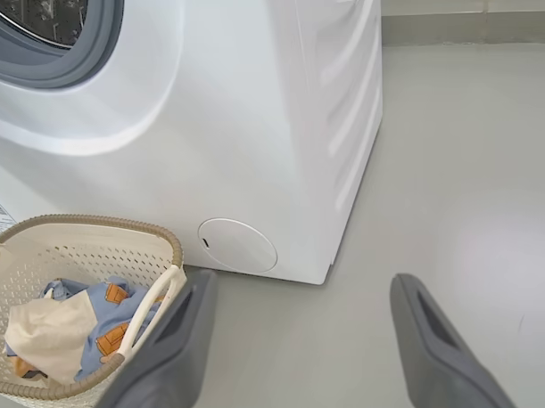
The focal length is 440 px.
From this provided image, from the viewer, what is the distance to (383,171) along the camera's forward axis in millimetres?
741

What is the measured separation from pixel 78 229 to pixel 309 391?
35.8cm

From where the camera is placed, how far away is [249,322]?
56.9 cm

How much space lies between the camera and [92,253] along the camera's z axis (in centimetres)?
61.1

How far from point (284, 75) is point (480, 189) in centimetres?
42.8

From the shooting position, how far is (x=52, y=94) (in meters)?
0.506

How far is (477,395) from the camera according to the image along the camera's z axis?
69 mm

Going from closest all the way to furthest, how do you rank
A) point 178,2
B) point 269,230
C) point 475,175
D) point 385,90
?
point 178,2, point 269,230, point 475,175, point 385,90

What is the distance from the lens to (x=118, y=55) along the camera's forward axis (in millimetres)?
437

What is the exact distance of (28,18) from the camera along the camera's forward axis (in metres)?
0.553

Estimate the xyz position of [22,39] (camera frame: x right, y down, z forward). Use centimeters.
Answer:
(-28.9, -19.1, 52.8)

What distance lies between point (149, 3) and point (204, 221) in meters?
0.252

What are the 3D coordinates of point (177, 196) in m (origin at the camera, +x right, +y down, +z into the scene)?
(-0.110, -0.008, 0.529)

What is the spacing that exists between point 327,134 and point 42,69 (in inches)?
12.40

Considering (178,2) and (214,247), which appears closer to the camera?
(178,2)

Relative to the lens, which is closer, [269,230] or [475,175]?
[269,230]

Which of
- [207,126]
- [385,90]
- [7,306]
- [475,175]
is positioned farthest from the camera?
[385,90]

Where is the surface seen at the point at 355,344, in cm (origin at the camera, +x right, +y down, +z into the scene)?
(9.8, 16.5, 51.6)

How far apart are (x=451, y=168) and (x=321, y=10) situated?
39.2 cm

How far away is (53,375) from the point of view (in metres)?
0.490

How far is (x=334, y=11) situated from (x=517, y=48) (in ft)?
2.307

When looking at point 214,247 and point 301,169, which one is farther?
point 214,247

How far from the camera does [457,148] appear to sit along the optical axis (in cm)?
74.7
